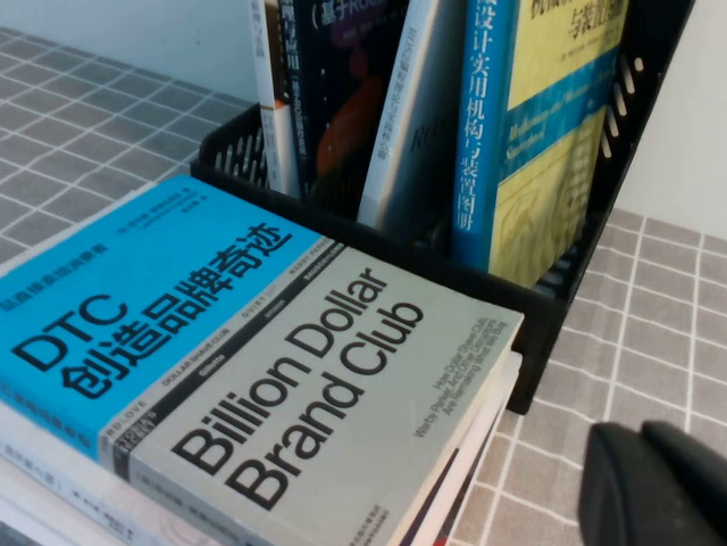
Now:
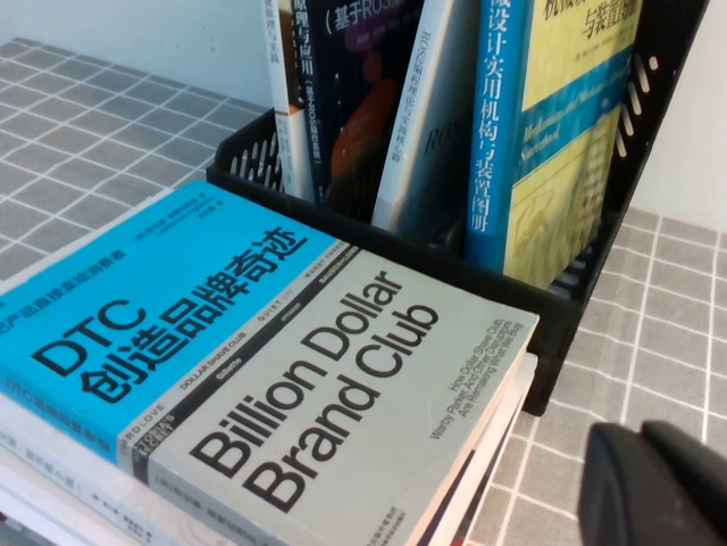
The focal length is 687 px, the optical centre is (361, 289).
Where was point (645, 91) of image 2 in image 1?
[630, 92]
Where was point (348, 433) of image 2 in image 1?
[331, 431]
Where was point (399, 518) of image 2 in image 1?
[382, 516]
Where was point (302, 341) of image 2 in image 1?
[286, 338]
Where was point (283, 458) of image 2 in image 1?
[266, 456]
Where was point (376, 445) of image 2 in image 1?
[360, 443]
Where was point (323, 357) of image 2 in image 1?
[307, 354]
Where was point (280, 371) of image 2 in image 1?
[263, 368]
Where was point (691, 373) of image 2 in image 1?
[674, 373]
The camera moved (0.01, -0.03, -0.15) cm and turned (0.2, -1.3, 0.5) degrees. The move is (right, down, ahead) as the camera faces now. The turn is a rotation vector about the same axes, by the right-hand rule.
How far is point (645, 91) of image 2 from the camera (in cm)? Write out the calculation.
In image 1: (630, 92)
Lens distortion: small
With the camera's turn undone = (630, 92) rotated by (-0.2, 1.3, -0.5) degrees = (646, 90)
Shift in x = 646 − 645 = 1 px, too small to triangulate
Estimated depth ≈ 52.8 cm
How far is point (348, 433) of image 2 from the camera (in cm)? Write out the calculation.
In image 1: (331, 431)
Lens distortion: small
With the camera's turn undone = (331, 431) rotated by (-0.2, 1.3, -0.5) degrees = (348, 434)
Shift in y = 434 − 433 = 1 px, too small to triangulate
Estimated depth ≈ 29.9 cm
